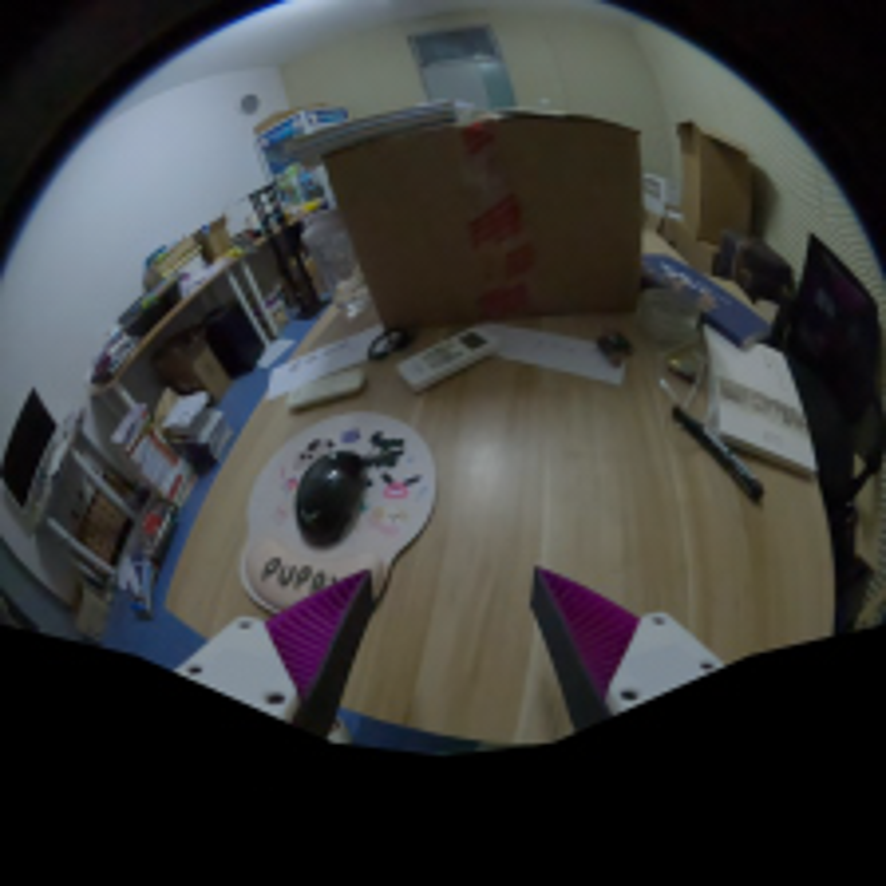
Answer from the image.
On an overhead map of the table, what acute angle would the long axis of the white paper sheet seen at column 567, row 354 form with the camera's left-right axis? around 32 degrees
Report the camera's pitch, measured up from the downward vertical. around 41 degrees
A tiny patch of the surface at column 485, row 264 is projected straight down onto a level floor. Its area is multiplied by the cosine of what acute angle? around 89 degrees
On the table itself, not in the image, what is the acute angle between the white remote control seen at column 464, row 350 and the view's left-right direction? around 27 degrees
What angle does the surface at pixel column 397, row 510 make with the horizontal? around 1 degree
